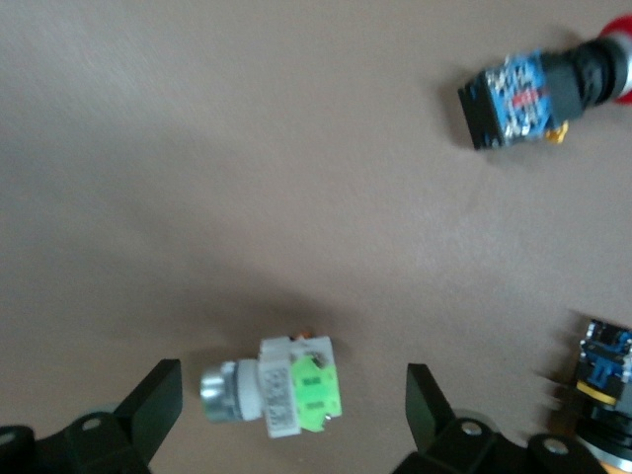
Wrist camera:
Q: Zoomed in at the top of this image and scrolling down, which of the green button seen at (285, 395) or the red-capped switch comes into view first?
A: The red-capped switch
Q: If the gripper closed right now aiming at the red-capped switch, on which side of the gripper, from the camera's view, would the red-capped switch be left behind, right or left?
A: Right
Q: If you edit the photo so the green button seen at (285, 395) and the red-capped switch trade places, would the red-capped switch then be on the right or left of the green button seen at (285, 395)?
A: Left
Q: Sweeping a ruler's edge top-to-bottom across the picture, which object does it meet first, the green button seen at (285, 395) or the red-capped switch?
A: The red-capped switch
